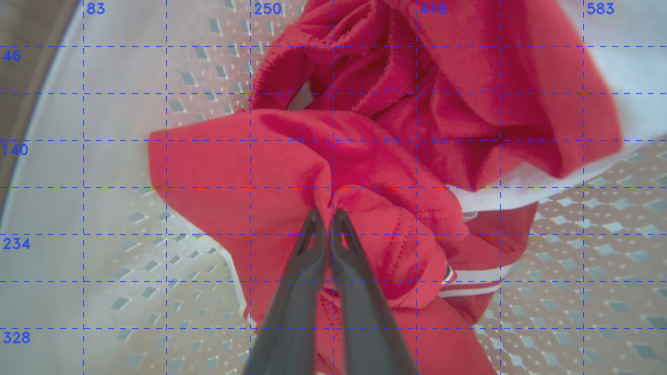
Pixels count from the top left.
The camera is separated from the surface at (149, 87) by 10.2 cm.
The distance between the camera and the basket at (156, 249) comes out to 13.4 cm.
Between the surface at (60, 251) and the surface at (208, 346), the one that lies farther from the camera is the surface at (208, 346).
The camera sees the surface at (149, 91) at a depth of 10.3 cm.
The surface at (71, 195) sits 8.9 cm from the camera.
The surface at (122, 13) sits 8.0 cm from the camera.
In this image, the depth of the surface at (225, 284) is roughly 18.2 cm.
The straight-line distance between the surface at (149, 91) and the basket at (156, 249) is 8.3 cm.
